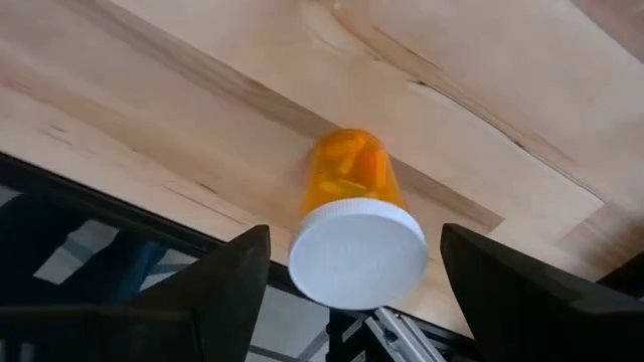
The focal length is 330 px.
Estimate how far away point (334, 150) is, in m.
0.147
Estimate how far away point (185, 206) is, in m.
0.184
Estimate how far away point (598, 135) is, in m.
0.156
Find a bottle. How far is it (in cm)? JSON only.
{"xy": [354, 233], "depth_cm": 10.4}
